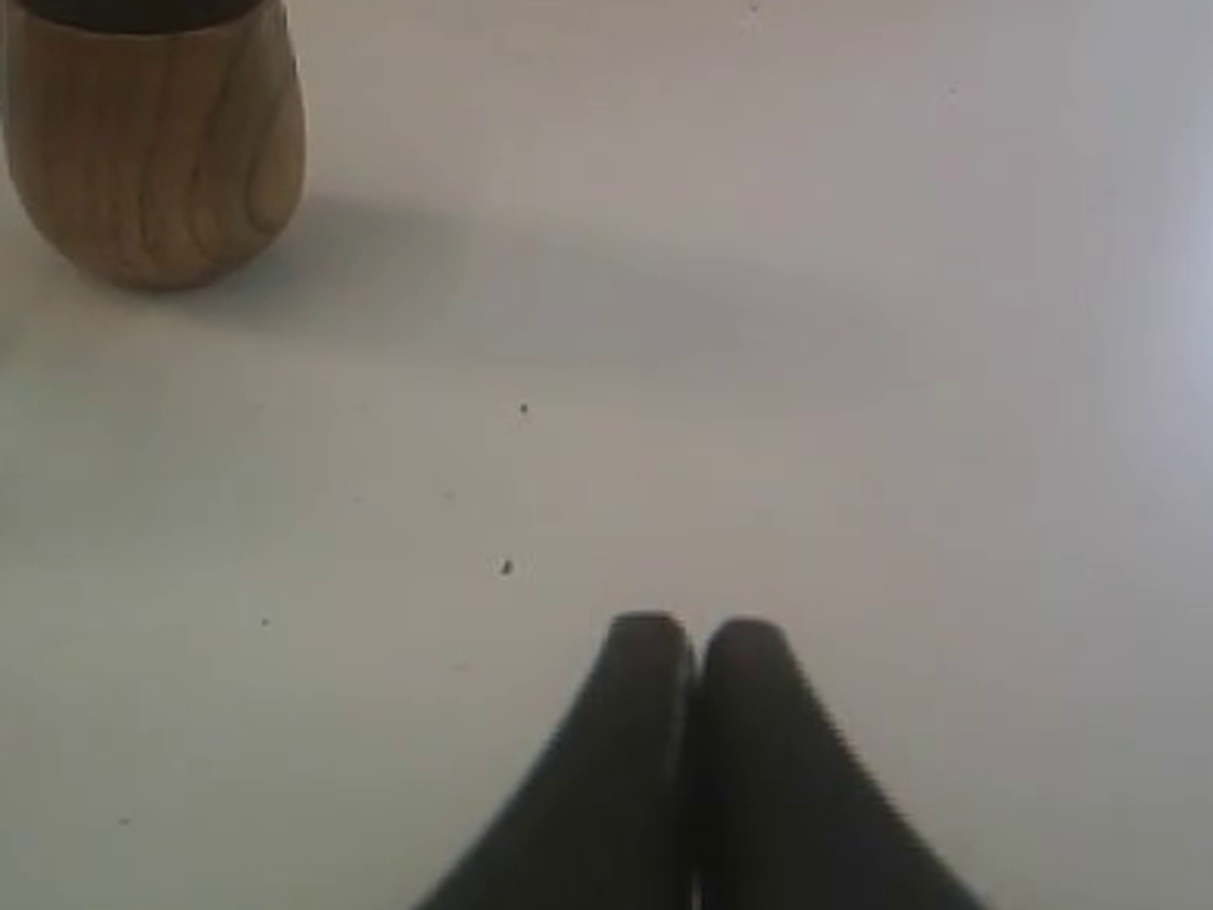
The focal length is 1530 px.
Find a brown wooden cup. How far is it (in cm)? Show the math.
Pixel: (148, 70)
Edge pixels: (5, 118), (300, 97)
Size in pixels = sqrt((300 - 5)^2 + (118 - 97)^2) = 296 px
True size: about 7.2 cm
Distance = focal length * true size / size in pixels = 1530 * 7.2 / 296 = 37.2 cm
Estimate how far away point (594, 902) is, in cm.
7.8
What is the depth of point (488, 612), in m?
0.34
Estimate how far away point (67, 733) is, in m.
0.30
